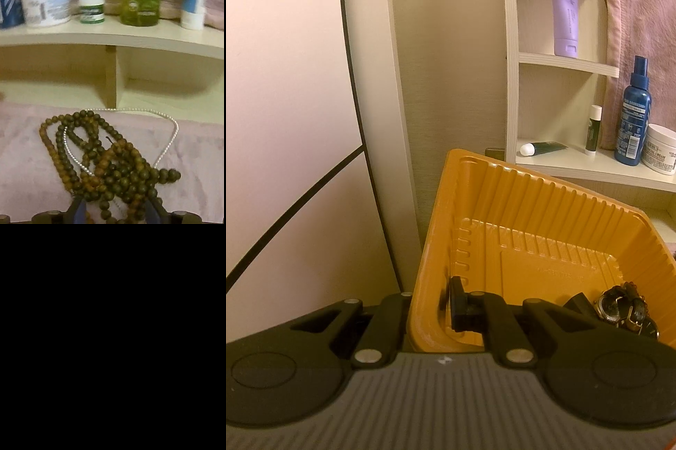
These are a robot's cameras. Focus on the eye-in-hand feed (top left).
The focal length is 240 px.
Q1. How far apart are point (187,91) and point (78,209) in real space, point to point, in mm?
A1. I'd say 302 millimeters.

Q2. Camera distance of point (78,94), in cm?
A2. Looks like 35.4 centimeters.

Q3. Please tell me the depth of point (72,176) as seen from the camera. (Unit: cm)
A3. Depth: 21.5 centimeters.

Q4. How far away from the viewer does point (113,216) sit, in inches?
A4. Close to 7.2 inches.

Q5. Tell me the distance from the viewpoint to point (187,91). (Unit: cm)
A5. Approximately 36.0 centimeters.

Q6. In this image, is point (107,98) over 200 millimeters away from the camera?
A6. Yes

